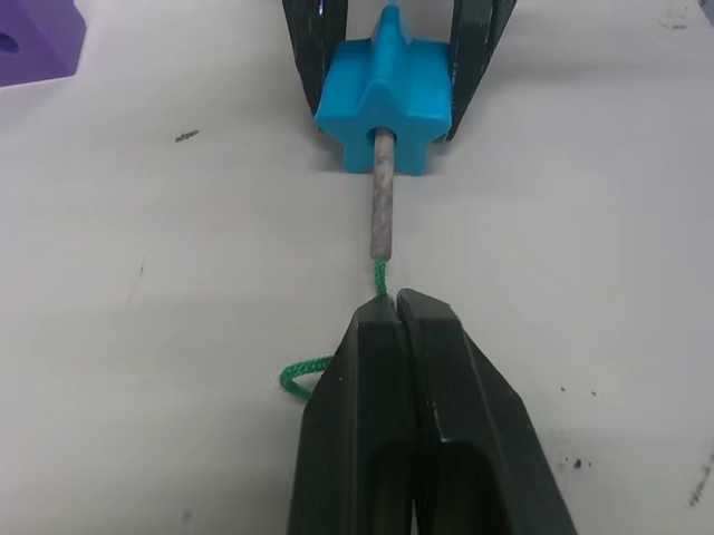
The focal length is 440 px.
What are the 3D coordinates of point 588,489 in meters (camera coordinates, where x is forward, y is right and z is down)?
(0.084, 0.045, 0.043)

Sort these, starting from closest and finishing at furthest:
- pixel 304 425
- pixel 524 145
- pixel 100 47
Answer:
pixel 304 425 < pixel 524 145 < pixel 100 47

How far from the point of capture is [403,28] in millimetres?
108

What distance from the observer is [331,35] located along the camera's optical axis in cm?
11.3

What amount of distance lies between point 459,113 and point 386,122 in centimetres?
2.3

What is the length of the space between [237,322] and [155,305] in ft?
0.073

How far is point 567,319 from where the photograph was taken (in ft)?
0.326

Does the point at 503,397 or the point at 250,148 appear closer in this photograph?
the point at 503,397

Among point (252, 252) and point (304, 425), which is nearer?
point (304, 425)

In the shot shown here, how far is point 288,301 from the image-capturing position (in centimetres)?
10.6

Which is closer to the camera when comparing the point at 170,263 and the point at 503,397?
the point at 503,397

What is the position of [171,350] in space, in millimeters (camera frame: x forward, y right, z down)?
(102, -44, 20)

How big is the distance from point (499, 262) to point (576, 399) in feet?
0.114

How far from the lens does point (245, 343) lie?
0.332 ft

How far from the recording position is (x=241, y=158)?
0.128 m

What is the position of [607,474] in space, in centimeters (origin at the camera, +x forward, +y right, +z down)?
(8.5, 4.9, 4.1)

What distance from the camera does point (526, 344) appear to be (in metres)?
0.097

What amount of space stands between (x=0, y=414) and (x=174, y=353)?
0.042 m

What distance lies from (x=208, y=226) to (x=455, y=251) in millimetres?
65

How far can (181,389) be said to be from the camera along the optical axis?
0.098 meters

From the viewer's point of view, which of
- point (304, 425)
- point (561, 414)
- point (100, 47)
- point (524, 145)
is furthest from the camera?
point (100, 47)

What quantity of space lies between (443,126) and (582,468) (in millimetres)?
78

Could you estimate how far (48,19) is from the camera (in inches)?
5.63
